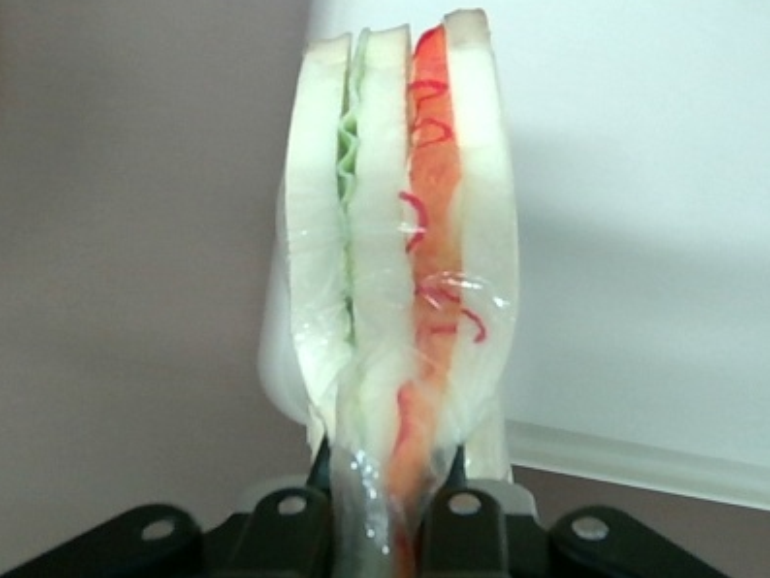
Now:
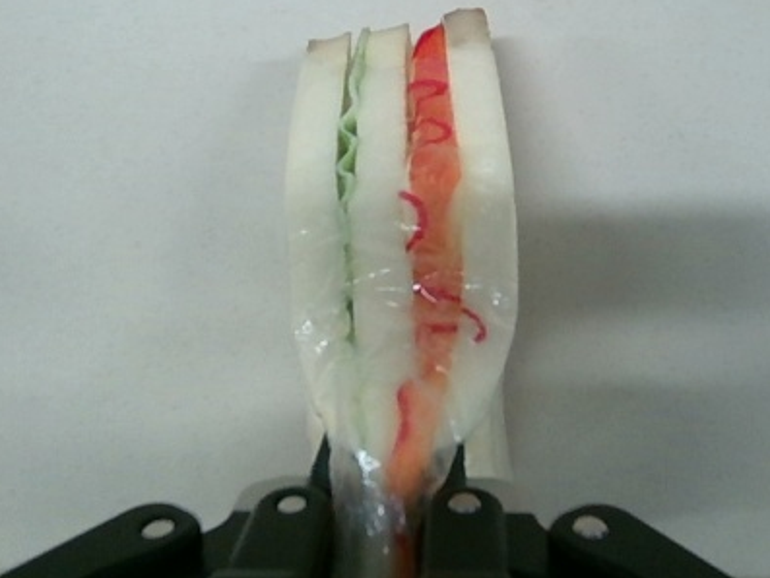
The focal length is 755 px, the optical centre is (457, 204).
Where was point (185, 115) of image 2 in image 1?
[568, 142]
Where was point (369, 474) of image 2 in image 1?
moved
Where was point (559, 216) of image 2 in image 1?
out of view
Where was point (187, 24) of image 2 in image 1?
[584, 89]
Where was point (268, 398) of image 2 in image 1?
[572, 320]
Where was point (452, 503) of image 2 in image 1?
on the gripper
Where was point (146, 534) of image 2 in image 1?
on the gripper
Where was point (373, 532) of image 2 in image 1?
moved
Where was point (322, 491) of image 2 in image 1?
on the gripper
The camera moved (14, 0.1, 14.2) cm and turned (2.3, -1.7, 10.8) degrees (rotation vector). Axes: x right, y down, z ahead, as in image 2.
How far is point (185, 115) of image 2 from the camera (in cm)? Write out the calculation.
In image 1: (568, 142)
Lens distortion: small
Without the rotation = (568, 142) rotated by (-2.3, 1.7, -10.8) degrees = (580, 150)
Parallax in x = 580 − 185 = 395 px
Pixels from centre = 580 − 457 = 123 px
Depth = (focal length × move right − pixels from centre × move ahead) / parallax = (755 × 14 − 123 × 14.2) / 395 = (10570 − 1746.6) / 395 = 8823.4 / 395 = 22.3 cm
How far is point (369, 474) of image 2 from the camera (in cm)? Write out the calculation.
In image 1: it moved, so can't triangulate
Depth by eye ≈ 13.1 cm
